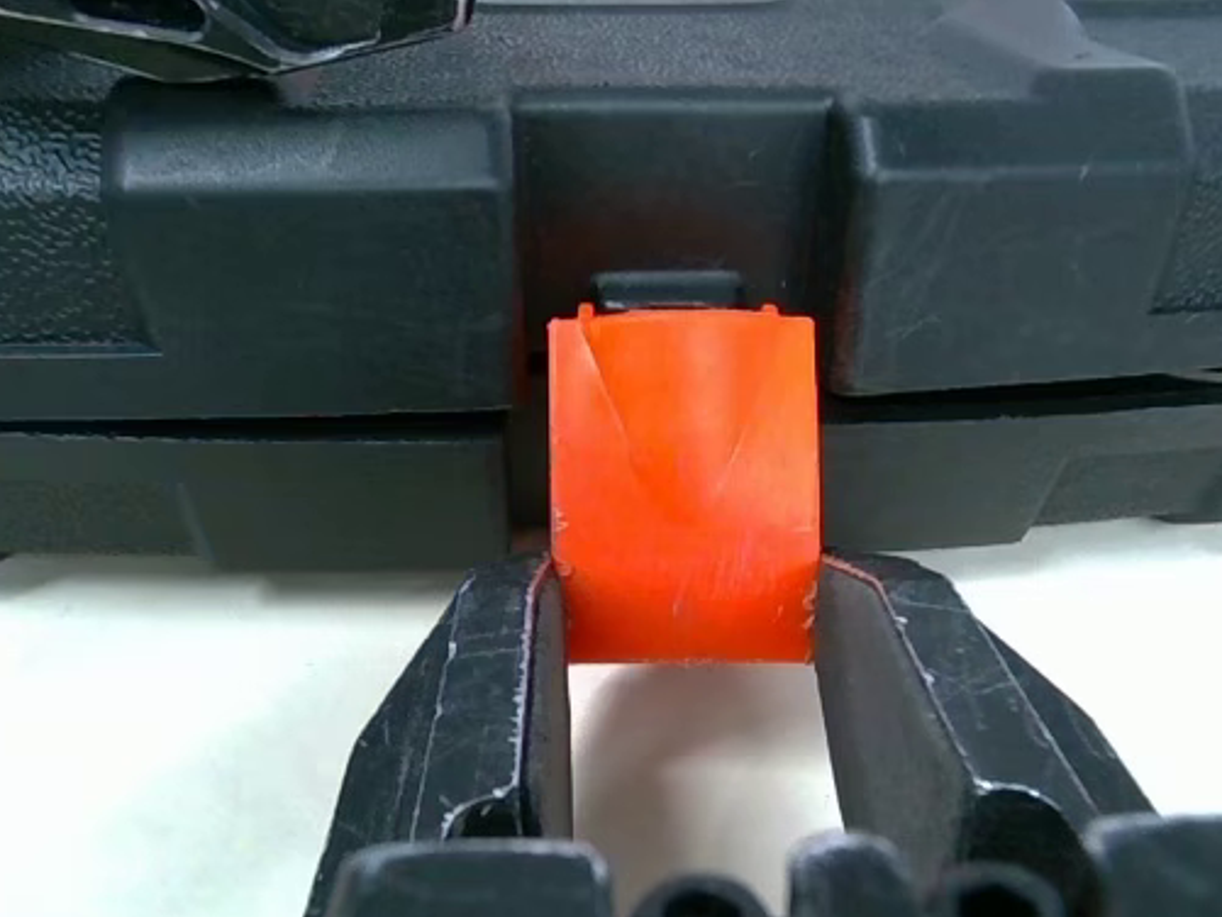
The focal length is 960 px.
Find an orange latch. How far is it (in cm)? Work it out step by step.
Location: (686, 408)
Endpoints: (685, 310), (685, 662)
Size in pixels = 662 − 310 = 352 px
Actual size ≈ 3.6 cm
Depth = focal length × actual size / size in pixels = 960 × 3.6 / 352 = 9.8 cm
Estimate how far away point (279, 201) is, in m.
0.09
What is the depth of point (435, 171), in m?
0.09
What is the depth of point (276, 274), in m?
0.10
